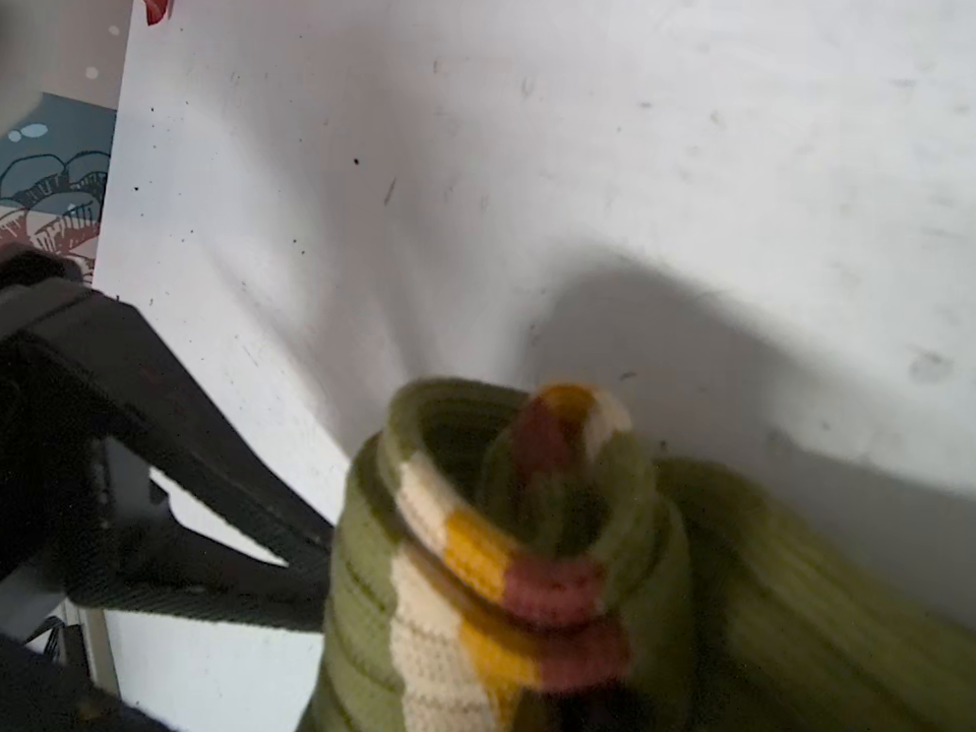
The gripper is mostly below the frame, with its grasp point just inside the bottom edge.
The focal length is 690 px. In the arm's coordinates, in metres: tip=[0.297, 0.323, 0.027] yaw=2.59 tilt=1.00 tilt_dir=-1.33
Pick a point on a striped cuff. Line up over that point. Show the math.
Striped cuff: at (532, 623)
Going straight down, the gripper lands at: (568, 706)
Gap right in the image: about 0.011 m (measured in the arm's xy plane; from this camera angle, the point appears left of the landing spot)
Gap up in the image: about 0.015 m
Image right, in the arm's axes = (cos(yaw), sin(yaw)) = (cos(2.59), sin(2.59)) = (-0.852, 0.524)
Image up, in the arm's axes = (-sin(yaw), cos(yaw)) = (-0.524, -0.852)
Move = gap right * image right + gap up * image up = 0.011 * (-0.852, 0.524) + 0.015 * (-0.524, -0.852) = (-0.017, -0.007) m
Goal = tip + move = (0.297, 0.323) + (-0.017, -0.007) = (0.280, 0.316) m
Length of the move = sqrt((-0.017)^2 + (-0.007)^2) = 0.018 m
Lined up already (within 0.02 m)? 0.018 < 0.02, so yes
